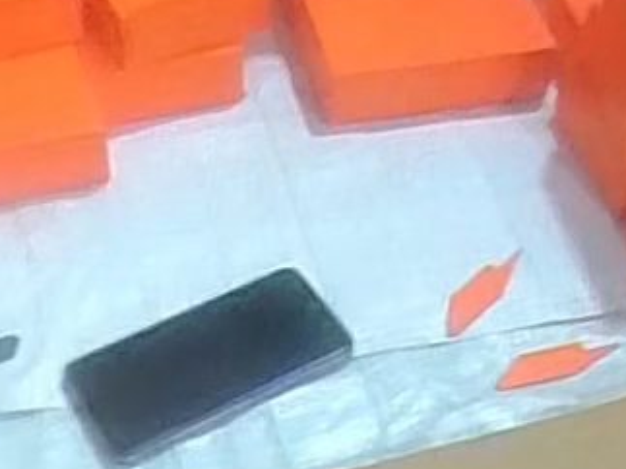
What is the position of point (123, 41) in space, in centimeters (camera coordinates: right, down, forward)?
(-13.5, -13.7, 84.4)

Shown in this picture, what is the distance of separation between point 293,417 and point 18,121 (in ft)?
1.10

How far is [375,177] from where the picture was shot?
0.85 m

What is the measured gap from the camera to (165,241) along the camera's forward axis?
2.575ft

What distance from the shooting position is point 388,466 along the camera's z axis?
65.8 cm

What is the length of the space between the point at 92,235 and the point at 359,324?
18.7cm

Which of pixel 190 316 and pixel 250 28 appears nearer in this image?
pixel 190 316

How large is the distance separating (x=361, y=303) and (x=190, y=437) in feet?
0.48

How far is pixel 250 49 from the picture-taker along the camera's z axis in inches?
35.10

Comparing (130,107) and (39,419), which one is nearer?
(39,419)

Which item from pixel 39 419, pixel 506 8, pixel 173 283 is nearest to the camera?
pixel 39 419

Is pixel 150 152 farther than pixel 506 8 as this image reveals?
No

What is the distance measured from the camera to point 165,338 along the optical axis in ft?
2.38

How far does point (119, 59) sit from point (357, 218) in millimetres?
206

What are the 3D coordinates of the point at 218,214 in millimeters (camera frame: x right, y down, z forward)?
(-64, -14, 810)

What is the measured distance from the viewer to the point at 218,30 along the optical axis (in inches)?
33.07

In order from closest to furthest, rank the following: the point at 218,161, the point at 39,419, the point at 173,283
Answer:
the point at 39,419 < the point at 173,283 < the point at 218,161

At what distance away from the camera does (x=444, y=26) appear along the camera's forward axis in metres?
0.97

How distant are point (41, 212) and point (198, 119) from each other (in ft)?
0.46

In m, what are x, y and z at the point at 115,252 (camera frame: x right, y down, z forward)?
(-0.128, 0.012, 0.774)

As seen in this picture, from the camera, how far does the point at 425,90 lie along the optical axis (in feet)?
2.93

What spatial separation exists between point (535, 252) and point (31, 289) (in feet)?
1.08

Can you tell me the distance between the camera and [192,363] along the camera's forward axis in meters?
0.71
